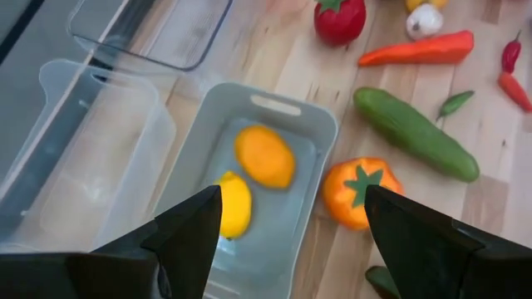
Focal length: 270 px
The gripper's remaining advance to be level with the orange lemon @ (265, 155) is 16.5 centimetres.
The gripper's remaining advance to be level with the yellow lemon @ (233, 203) is 14.5 centimetres.
In this image, the orange lemon @ (265, 155) sits on the gripper's left.
The end-effector-frame vertical offset from the gripper line to the yellow lemon @ (233, 203) comes out to 8.8 centimetres down.
